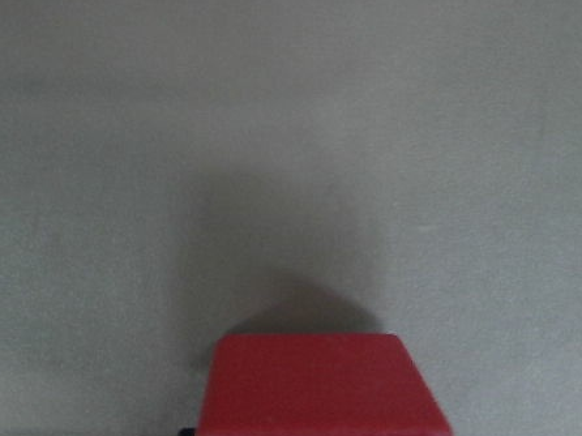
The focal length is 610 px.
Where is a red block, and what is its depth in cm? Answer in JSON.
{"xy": [317, 392], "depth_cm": 12.9}
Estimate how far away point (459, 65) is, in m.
0.164
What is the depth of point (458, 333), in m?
0.171
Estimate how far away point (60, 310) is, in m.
0.162
